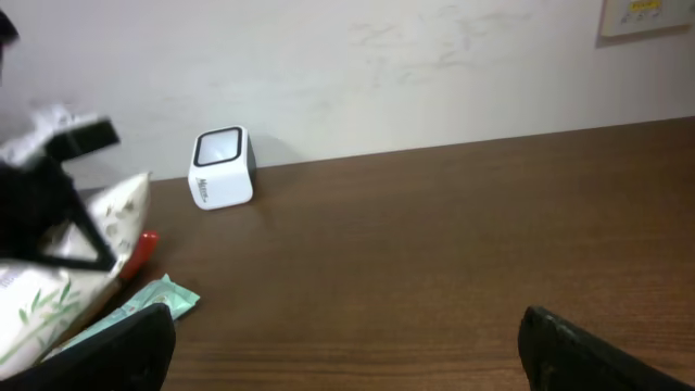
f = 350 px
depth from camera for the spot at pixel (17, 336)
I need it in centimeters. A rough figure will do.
30 centimeters
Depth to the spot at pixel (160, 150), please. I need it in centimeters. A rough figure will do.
66 centimeters
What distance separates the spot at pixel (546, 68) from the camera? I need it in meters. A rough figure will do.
0.55 meters
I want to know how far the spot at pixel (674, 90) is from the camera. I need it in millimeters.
551 millimeters
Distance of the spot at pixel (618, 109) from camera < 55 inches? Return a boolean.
true
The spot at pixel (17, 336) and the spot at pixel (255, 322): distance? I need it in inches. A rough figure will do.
8 inches
